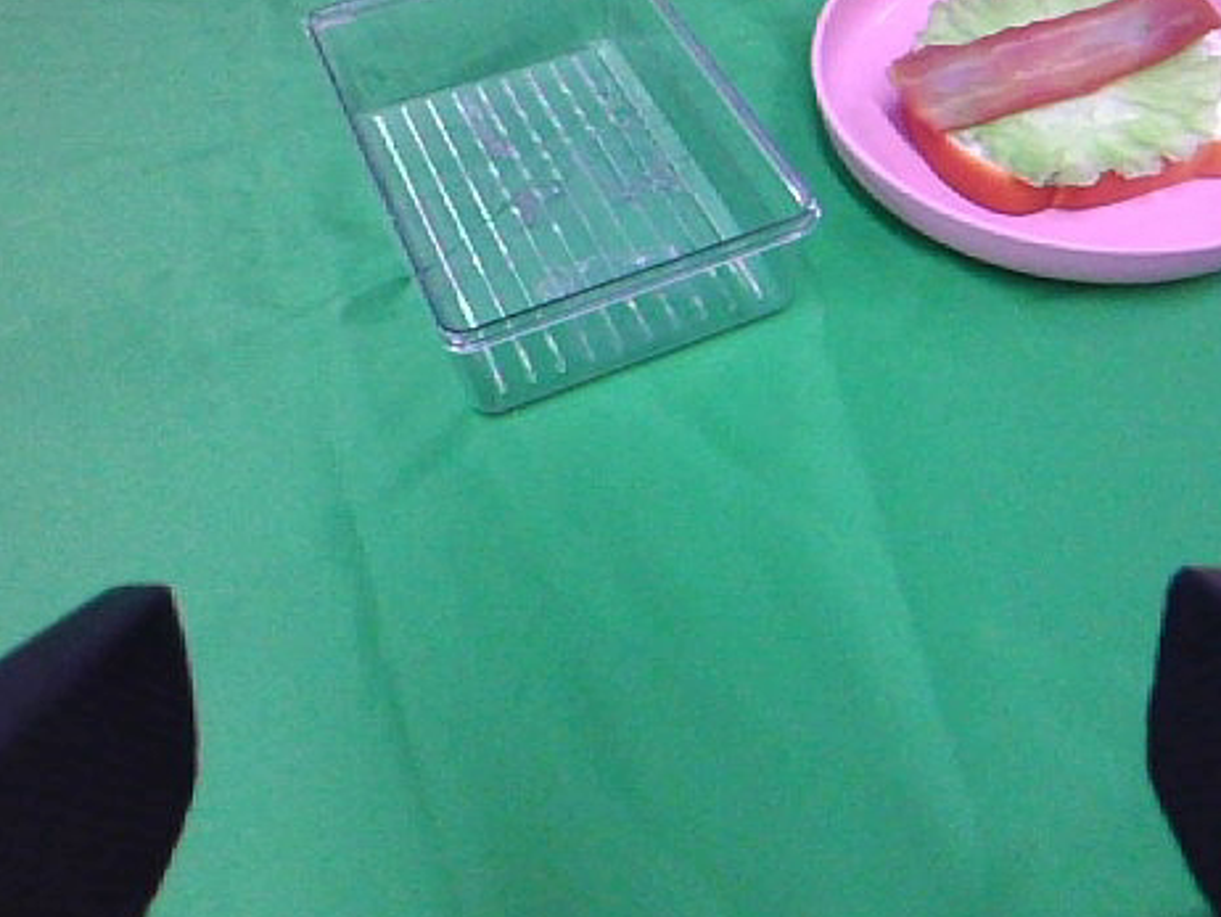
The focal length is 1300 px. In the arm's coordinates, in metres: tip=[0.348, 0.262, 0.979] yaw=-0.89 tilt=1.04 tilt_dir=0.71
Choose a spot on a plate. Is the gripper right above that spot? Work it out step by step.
Plate: pixel (1198, 225)
Where the gripper would land: below the image
Offset right in the image: about 0.189 m
Offset up in the image: about 0.278 m
Image right, in the arm's axes = (cos(yaw), sin(yaw)) = (cos(-0.89), sin(-0.89)) = (0.629, -0.777)
Image up, in the arm's axes = (-sin(yaw), cos(yaw)) = (0.777, 0.629)
Move = offset right * image right + offset up * image up = 0.189 * (0.629, -0.777) + 0.278 * (0.777, 0.629) = (0.335, 0.028) m
New position = tip + move = (0.348, 0.262) + (0.335, 0.028) = (0.683, 0.290) m
Length of the move = sqrt(0.335^2 + 0.028^2) = 0.336 m
Lined up (within 0.02 m)? 0.336 >= 0.02, so no
